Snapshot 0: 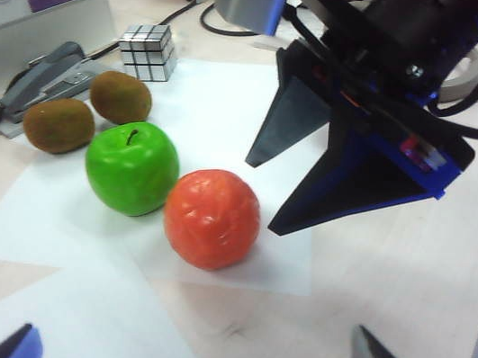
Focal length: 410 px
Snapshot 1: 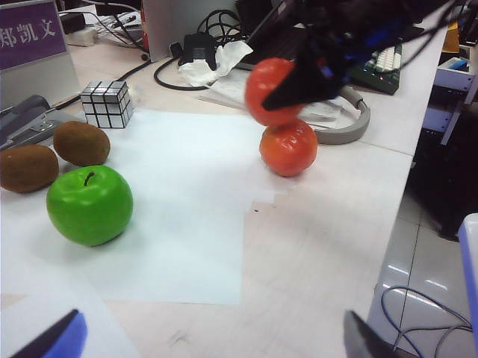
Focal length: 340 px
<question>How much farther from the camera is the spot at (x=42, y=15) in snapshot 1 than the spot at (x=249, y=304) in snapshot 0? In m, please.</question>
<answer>0.239m</answer>
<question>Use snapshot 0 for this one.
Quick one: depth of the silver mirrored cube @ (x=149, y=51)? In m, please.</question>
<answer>roughly 0.536m</answer>
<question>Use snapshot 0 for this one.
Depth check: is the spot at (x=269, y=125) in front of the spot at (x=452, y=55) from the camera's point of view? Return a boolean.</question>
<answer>false</answer>
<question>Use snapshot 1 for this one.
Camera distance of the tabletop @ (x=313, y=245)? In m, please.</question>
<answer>roughly 0.370m</answer>
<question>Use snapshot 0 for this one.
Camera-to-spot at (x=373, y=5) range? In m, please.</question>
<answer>roughly 0.217m</answer>
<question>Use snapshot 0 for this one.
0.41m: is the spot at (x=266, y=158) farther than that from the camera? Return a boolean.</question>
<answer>false</answer>
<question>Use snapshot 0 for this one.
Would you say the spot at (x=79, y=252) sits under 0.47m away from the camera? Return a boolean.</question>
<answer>true</answer>
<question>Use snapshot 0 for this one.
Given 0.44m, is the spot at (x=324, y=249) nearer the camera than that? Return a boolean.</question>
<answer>true</answer>
